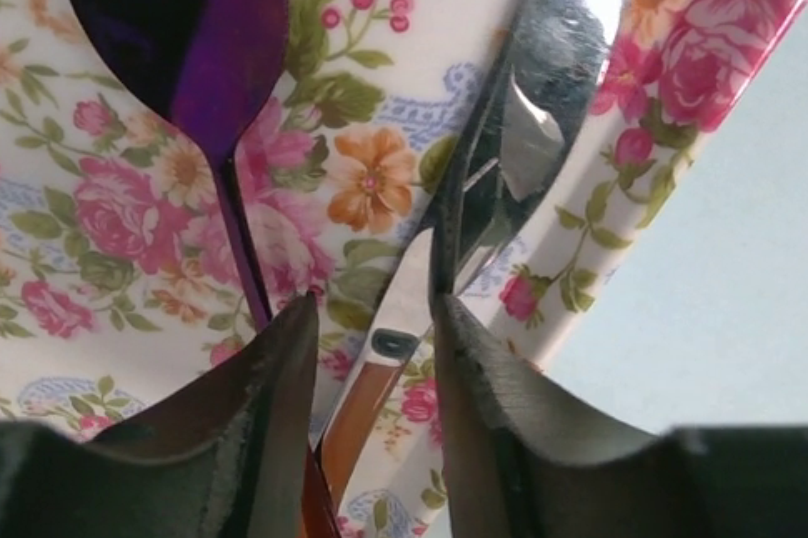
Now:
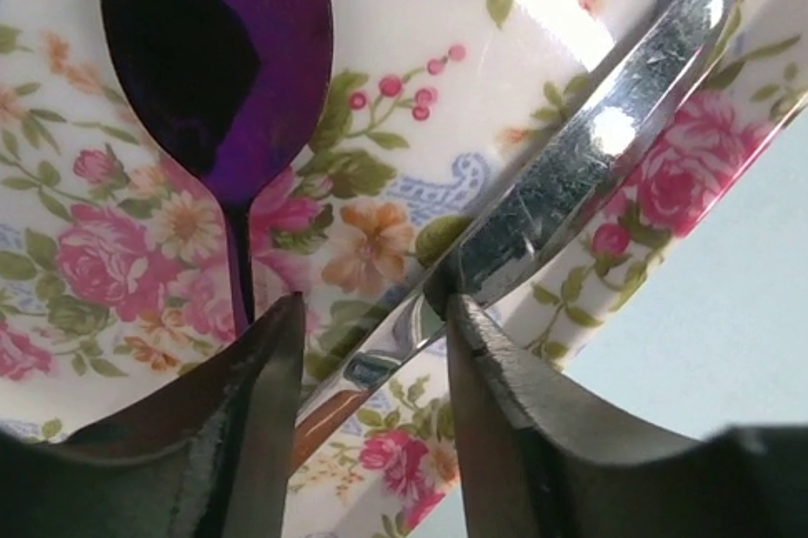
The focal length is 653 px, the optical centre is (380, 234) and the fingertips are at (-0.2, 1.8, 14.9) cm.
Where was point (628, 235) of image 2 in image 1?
[651, 138]
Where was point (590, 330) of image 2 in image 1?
[619, 252]
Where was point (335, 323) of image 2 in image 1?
[350, 266]
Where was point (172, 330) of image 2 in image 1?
[194, 281]
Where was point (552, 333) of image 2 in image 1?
[579, 261]
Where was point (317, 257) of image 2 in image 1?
[320, 194]
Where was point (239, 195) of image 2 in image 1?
[221, 145]
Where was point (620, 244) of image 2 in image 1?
[644, 149]
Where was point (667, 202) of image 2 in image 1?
[690, 93]
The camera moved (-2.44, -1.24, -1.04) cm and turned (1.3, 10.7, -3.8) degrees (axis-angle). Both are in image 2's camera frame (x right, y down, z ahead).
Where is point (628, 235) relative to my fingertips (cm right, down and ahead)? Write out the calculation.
In image 1: (651, 138)
Lens distortion: small
Without the rotation = (651, 138) rotated by (-1.3, -10.7, 3.8) degrees = (521, 171)
Shift in x = 521 - 628 = -107 px
Pixels from centre = 521 - 380 = 141 px
Depth = (focal length * move right - pixels from centre * move ahead) / shift = (653 * (-2.44) - 141 * (-1.04)) / (-107) = (-1593.32 - (-146.64)) / (-107) = -1446.68 / (-107) = 13.5 cm
Right of the camera = (x - centre x) * depth / focal length = (628 - 380) * 13.5 / 653 = 5.1 cm
Down from the camera = (y - centre y) * depth / focal length = (235 - 234) * 13.5 / 653 = 0.0 cm
From the fingertips = (right, down, depth) - fingertips = (5.1, 0.0, 13.5) - (-0.2, 1.8, 14.9) = (5.3, -1.8, -1.4) cm
Between the fingers? no
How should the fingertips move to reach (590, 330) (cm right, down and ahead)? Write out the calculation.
In image 1: (619, 252)
Lens distortion: small
Without the rotation = (619, 252) rotated by (-1.3, -10.7, 3.8) degrees = (486, 277)
Shift in x = 486 - 590 = -104 px
Pixels from centre = 486 - 380 = 106 px
Depth = (focal length * move right - pixels from centre * move ahead) / shift = (653 * (-2.44) - 106 * (-1.04)) / (-104) = (-1593.32 - (-110.24)) / (-104) = -1483.08 / (-104) = 14.3 cm
Right of the camera = (x - centre x) * depth / focal length = (590 - 380) * 14.3 / 653 = 4.6 cm
Down from the camera = (y - centre y) * depth / focal length = (330 - 234) * 14.3 / 653 = 2.1 cm
From the fingertips = (right, down, depth) - fingertips = (4.6, 2.1, 14.3) - (-0.2, 1.8, 14.9) = (4.8, 0.3, -0.6) cm
Between the fingers? maybe
